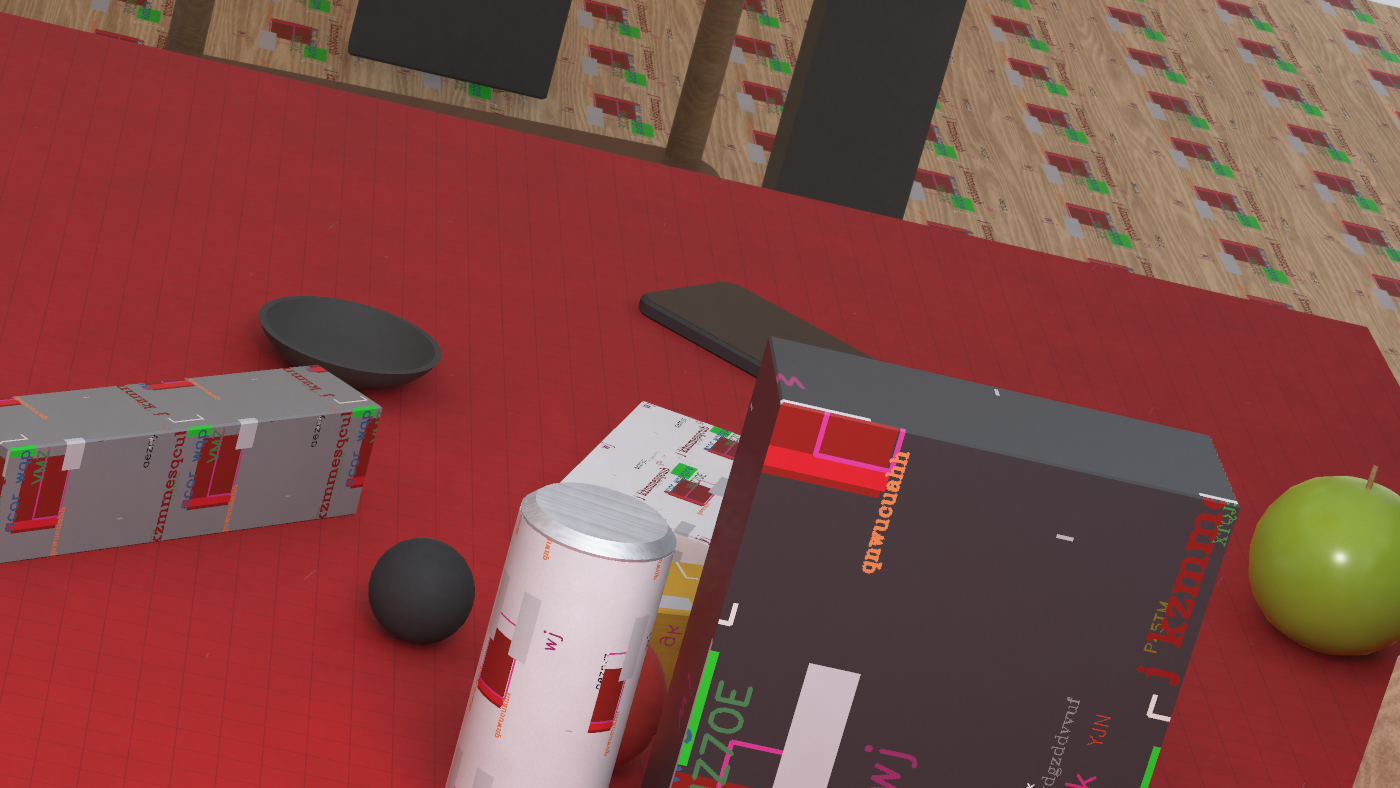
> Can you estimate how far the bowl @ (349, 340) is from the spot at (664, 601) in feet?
1.0 feet.
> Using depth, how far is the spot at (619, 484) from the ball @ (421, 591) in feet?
0.6 feet.
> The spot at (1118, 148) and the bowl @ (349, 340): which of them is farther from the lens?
The spot at (1118, 148).
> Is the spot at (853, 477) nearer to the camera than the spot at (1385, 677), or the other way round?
The spot at (853, 477).
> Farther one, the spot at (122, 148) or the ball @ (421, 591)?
The spot at (122, 148).
